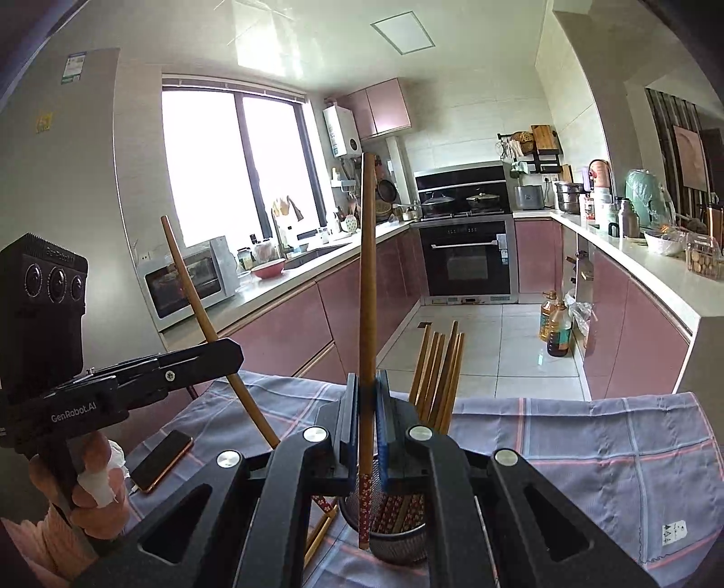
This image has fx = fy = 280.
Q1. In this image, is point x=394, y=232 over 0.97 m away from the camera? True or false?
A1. True

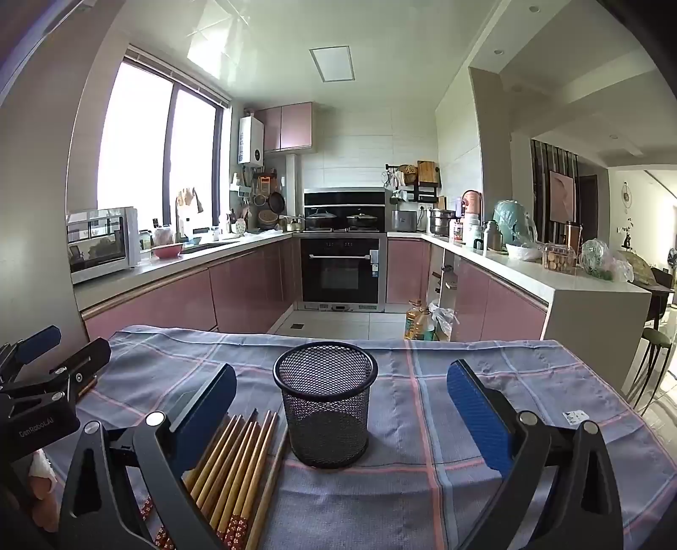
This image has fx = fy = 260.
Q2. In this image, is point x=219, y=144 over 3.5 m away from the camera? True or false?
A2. False

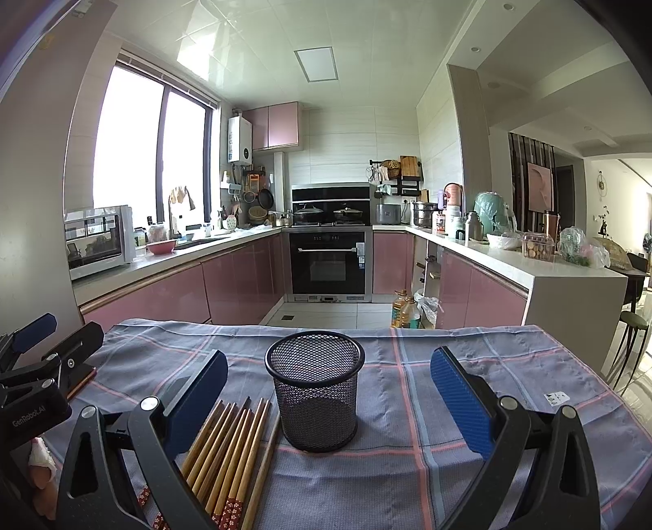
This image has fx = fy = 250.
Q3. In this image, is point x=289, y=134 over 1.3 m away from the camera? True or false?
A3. True

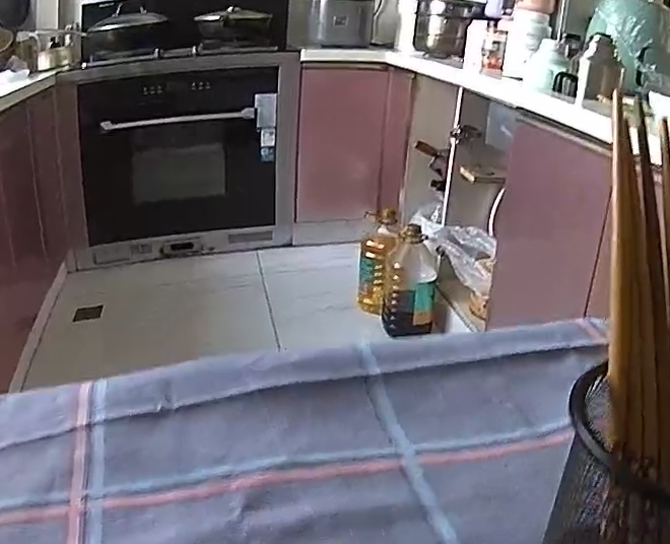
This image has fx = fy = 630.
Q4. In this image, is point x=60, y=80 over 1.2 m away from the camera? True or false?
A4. True

